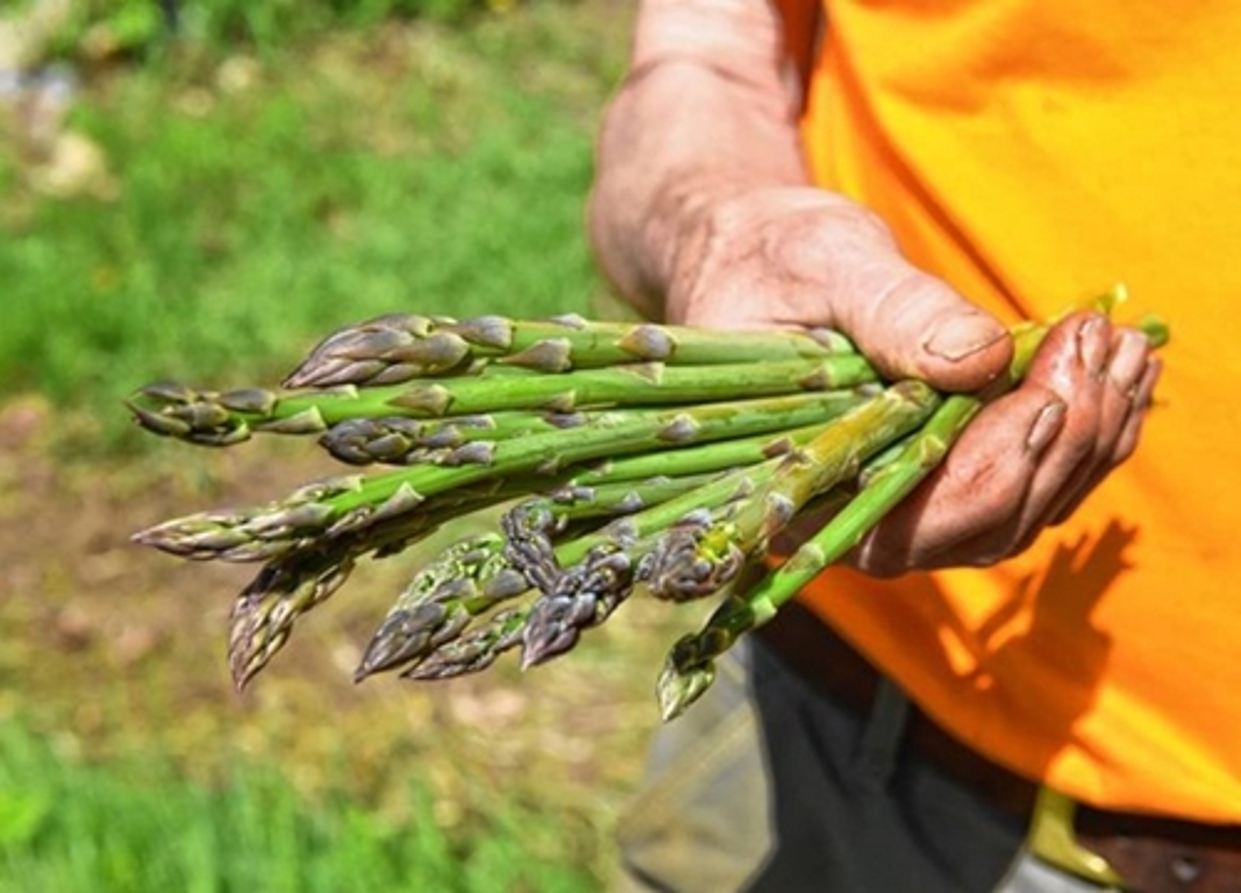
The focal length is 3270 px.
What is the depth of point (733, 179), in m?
0.906
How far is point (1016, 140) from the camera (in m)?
0.821
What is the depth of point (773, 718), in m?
0.971
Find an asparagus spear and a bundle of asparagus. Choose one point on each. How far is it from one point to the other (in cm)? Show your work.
Asparagus spear: pixel (480, 393), depth ≈ 72.1 cm
Bundle of asparagus: pixel (562, 479), depth ≈ 72.1 cm
Difference across the image ≈ 2.6 cm
Depth difference = 72.1 - 72.1 = 0.0 cm
Distance = √(difference across the image² + depth difference²) = √(2.6² + 0.0²) = 2.6 cm
